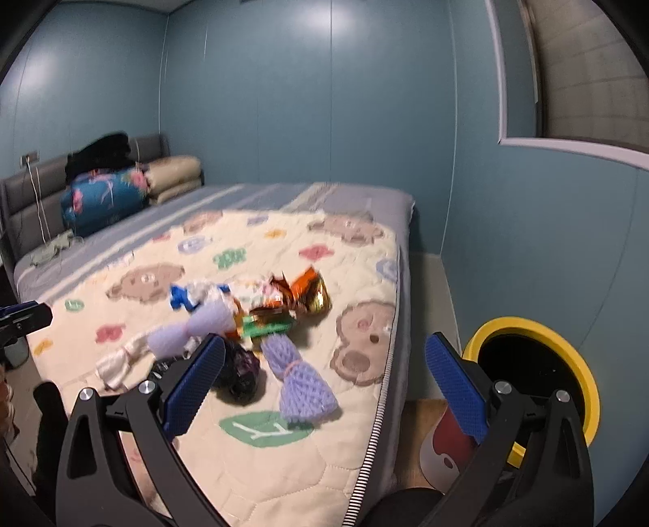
distance camera to the orange-and-green foil wrapper at column 296, row 296: 37.9cm
depth separation the bear-print quilt at column 284, row 458 to the blue wall at column 527, row 243: 31.6cm
sensor-to-spot at column 355, row 157 distance: 164.1cm
camera range to the spot at column 353, row 432: 22.5cm
